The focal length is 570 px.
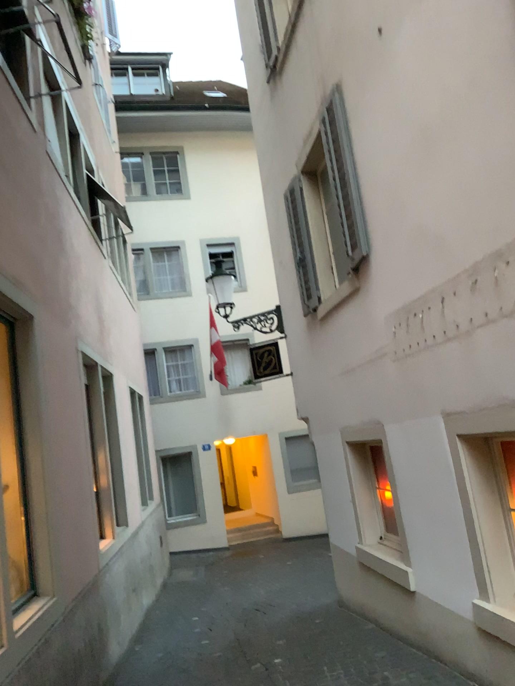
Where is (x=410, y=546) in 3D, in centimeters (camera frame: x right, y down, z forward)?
(123, 168, 455)

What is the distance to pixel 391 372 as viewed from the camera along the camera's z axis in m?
4.49

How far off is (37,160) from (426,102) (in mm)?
3253

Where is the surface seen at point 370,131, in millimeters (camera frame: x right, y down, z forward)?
(877, -1576, 4414)

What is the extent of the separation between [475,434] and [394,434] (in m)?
1.16

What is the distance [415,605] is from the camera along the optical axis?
454 cm

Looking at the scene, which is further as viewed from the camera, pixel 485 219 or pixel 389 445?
pixel 389 445

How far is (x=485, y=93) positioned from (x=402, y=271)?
4.71ft

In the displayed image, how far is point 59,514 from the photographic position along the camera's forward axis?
431 centimetres

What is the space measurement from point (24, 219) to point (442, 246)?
3127 mm

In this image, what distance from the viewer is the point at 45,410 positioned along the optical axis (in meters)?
4.37

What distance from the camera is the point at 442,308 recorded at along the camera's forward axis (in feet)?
11.8

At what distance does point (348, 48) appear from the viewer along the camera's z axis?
187 inches

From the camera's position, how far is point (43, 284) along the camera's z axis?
4738mm

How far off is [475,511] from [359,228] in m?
2.39

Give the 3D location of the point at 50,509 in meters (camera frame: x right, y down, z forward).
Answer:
(-1.50, 1.27, 4.18)

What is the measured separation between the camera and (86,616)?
178 inches

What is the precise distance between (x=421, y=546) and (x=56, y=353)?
3.32 m

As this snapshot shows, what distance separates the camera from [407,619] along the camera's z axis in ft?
15.5
